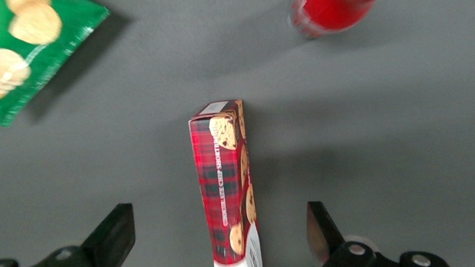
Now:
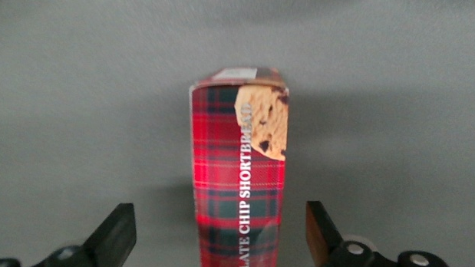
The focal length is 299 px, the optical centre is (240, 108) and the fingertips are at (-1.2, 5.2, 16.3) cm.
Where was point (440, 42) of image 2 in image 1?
[338, 71]
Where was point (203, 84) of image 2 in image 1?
[194, 117]
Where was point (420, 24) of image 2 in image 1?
[324, 63]
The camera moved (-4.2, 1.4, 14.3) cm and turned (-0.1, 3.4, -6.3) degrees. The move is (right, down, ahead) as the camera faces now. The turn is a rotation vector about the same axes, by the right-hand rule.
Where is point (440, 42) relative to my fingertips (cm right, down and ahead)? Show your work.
Same point in image 1: (338, 71)
Lens distortion: small
Corrected for the turn = (338, 71) rotated by (0.1, -3.4, 6.3) degrees = (322, 81)
Disparity in x = 322 - 440 = -118 px
Pixels from centre = 322 - 240 = 82 px
Depth = (focal length × move right - pixels from centre × move ahead) / disparity = (299 × (-4.2) - 82 × 14.3) / (-118) = (-1255.8 - 1172.6) / (-118) = -2428.4 / (-118) = 20.6 cm
Right of the camera ≈ 14.0 cm
Down from the camera ≈ -4.6 cm
Offset = (right, down, depth) - fingertips = (14.0, -4.6, 20.6) - (-1.2, 5.2, 16.3) = (15.2, -9.8, 4.3) cm
Is that point where the fingertips would close? no
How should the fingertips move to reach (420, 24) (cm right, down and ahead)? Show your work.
Same point in image 1: (324, 63)
Lens distortion: small
Corrected for the turn = (324, 63) rotated by (0.1, -3.4, 6.3) degrees = (310, 72)
Disparity in x = 310 - 420 = -110 px
Pixels from centre = 310 - 240 = 70 px
Depth = (focal length × move right - pixels from centre × move ahead) / disparity = (299 × (-4.2) - 70 × 14.3) / (-110) = (-1255.8 - 1001) / (-110) = -2256.8 / (-110) = 20.5 cm
Right of the camera ≈ 12.5 cm
Down from the camera ≈ -5.8 cm
Offset = (right, down, depth) - fingertips = (12.5, -5.8, 20.5) - (-1.2, 5.2, 16.3) = (13.7, -11.0, 4.2) cm
Is that point where the fingertips would close? no
